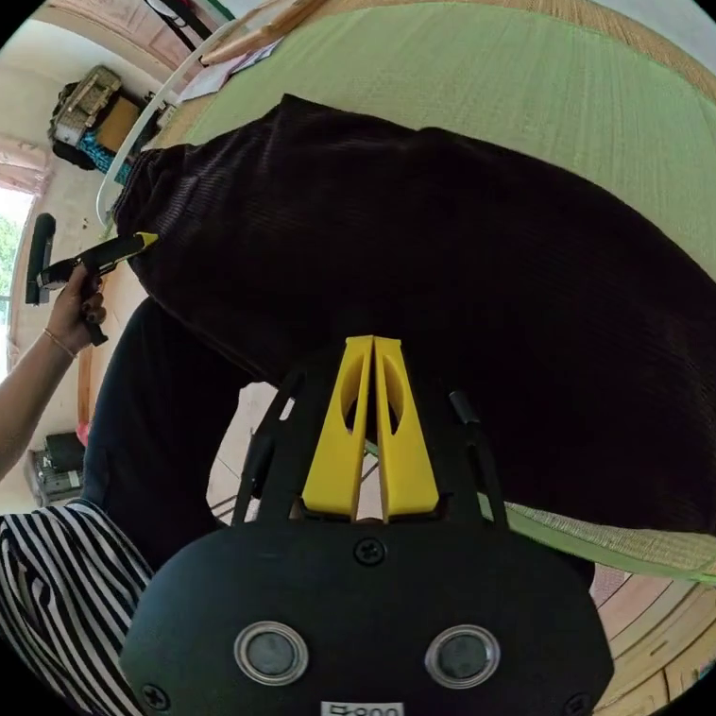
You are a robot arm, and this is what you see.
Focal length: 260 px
Guess how far pixel (190, 400) is from the lens.
A) 700 millimeters B) 392 millimeters
B
I'd like the distance from the camera to pixel (298, 574).
A) 42 millimeters B) 22 millimeters C) 147 millimeters D) 78 millimeters
A
When you look at this photo, can you tell me which of the two, pixel (250, 194) or pixel (468, 246), is positioned farther away from the camera that took it?
A) pixel (250, 194) B) pixel (468, 246)
A
Using depth, how far is pixel (352, 212) from pixel (349, 225)?
16 millimeters
Give me the range from the camera to pixel (349, 225).
A) 420 millimeters B) 248 millimeters
B
